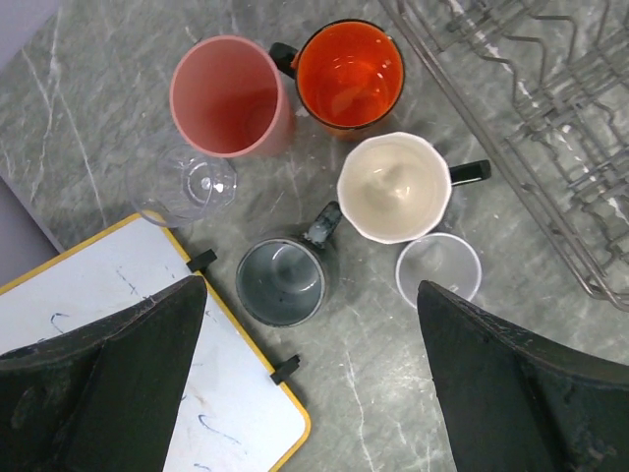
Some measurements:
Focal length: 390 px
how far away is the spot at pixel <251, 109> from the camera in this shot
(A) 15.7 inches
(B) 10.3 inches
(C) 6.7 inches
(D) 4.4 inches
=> A
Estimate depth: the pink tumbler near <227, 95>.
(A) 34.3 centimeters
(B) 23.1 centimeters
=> A
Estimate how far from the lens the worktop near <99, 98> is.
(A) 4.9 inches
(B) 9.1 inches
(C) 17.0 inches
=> C
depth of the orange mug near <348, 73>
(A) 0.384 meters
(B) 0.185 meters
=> A
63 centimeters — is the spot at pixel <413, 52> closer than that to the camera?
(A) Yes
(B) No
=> A
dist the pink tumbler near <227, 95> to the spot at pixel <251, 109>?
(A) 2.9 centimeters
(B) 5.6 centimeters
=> B
